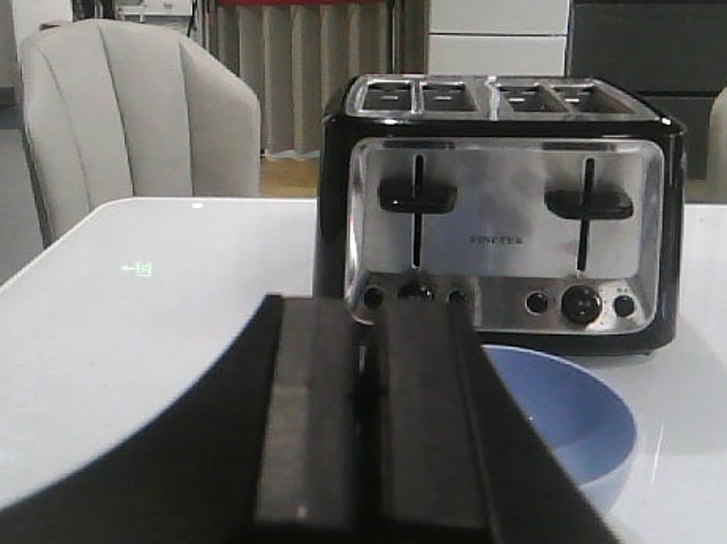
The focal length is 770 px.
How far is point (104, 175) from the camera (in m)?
1.54
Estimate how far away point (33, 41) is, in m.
1.48
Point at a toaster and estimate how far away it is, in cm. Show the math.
Pixel: (519, 197)
Opposite edges: (319, 201), (680, 222)
Span in the image = sqrt((680 - 319)^2 + (222 - 201)^2) = 362 px
Actual span ≈ 24.9 cm
Distance = focal length * actual span / span in the image = 770 * 24.9 / 362 = 53.0 cm
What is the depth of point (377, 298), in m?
0.56
